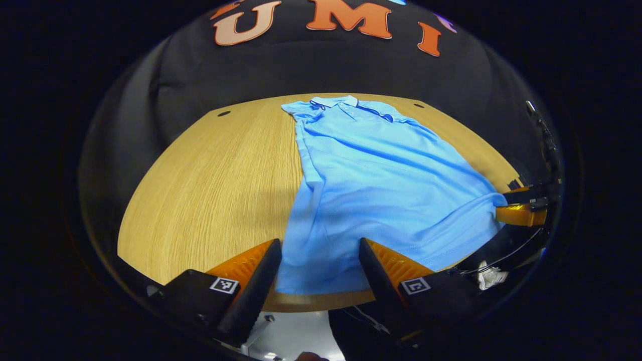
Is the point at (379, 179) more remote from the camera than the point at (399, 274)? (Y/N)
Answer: Y
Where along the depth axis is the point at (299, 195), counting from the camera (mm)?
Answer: 191 millimetres
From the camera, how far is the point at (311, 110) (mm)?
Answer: 421 millimetres
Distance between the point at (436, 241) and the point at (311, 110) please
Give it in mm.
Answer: 456 millimetres
